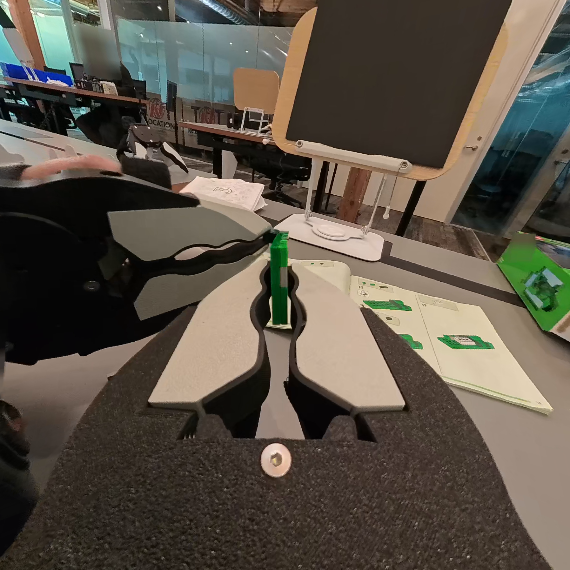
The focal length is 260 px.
How far is the green box seen at (541, 285) from the table seen at (518, 457)?
Answer:
~31.5 cm
what depth is the table seen at (518, 457) at
Answer:
~21.2 cm
Which one is closer to the lens, the open instruction booklet seen at (442, 328) or the green box seen at (541, 285), in this image?
Answer:
the open instruction booklet
Next, the distance between the open instruction booklet seen at (442, 328) and the white stand seen at (353, 156).
Answer:
~31.5 cm
Depth to pixel (472, 171), please.
Answer:
~310.1 cm
Estimate the camera's range to the white stand seen at (353, 156).
Answer:
~45.1 cm
